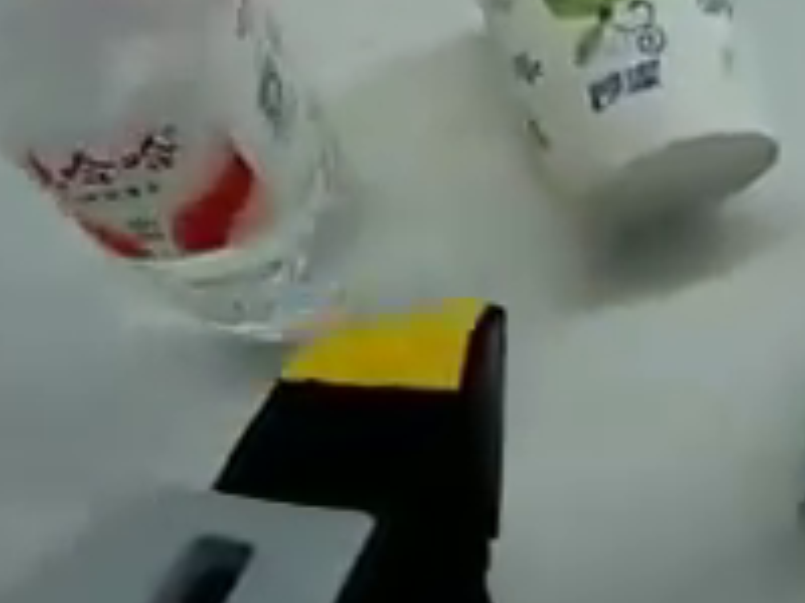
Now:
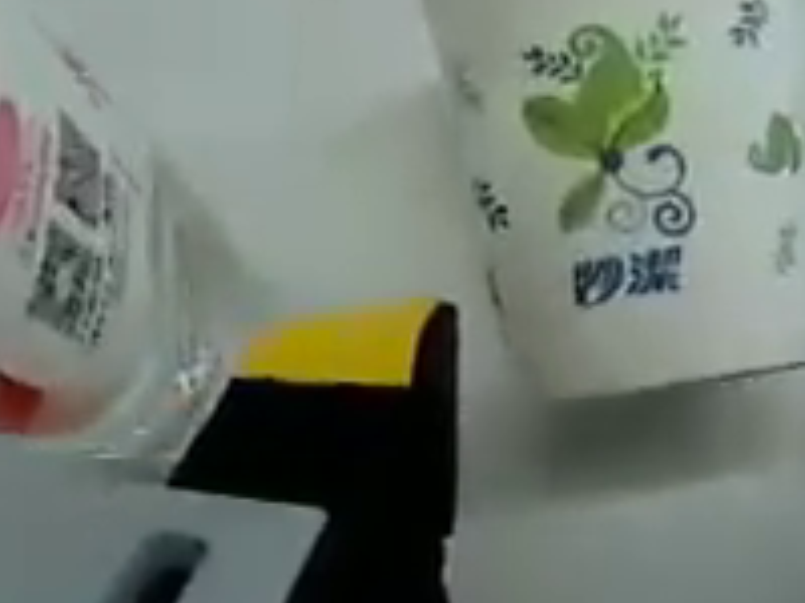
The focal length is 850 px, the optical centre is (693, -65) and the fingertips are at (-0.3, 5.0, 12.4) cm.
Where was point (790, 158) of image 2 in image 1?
[726, 6]
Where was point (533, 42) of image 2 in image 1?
out of view
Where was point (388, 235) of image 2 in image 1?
[448, 137]
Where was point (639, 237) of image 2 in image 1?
[629, 57]
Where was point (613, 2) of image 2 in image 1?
out of view
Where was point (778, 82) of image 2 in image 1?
out of view
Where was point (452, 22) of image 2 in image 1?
out of view
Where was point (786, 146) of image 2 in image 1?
out of view
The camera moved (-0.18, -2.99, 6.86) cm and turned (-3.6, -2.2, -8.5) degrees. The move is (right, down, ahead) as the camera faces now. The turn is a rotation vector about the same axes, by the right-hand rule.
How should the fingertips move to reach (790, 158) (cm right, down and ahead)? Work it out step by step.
Match in image 1: (726, 6)
Lens distortion: small
With the camera's turn undone = (726, 6) rotated by (3.6, 2.2, 8.5) degrees = (752, -41)
Shift in y = -41 - 158 = -199 px
Pixels from centre = -41 - (-65) = 24 px
Depth = (focal length * move down - pixels from centre * move ahead) / shift = (850 * (-2.99) - 24 * 6.86) / (-199) = (-2541.5 - 164.64) / (-199) = -2706.14 / (-199) = 13.6 cm
Right of the camera = (x - centre x) * depth / focal length = (790 - 693) * 13.6 / 850 = 1.6 cm
Down from the camera = (y - centre y) * depth / focal length = (158 - (-65)) * 13.6 / 850 = 3.6 cm
From the fingertips = (right, down, depth) - fingertips = (1.6, 3.6, 13.6) - (-0.3, 5.0, 12.4) = (1.9, -1.4, 1.2) cm
Between the fingers? maybe
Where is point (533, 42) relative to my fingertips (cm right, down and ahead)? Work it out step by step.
Match in image 1: out of view, so can't triangulate
Depth: about 13.1 cm
Right of the camera = (x - centre x) * depth / focal length = (533 - 693) * 13.1 / 850 = -2.5 cm
Down from the camera = (y - centre y) * depth / focal length = (42 - (-65)) * 13.1 / 850 = 1.6 cm
From the fingertips = (right, down, depth) - fingertips = (-2.5, 1.6, 13.1) - (-0.3, 5.0, 12.4) = (-2.2, -3.4, 0.7) cm
Between the fingers? no
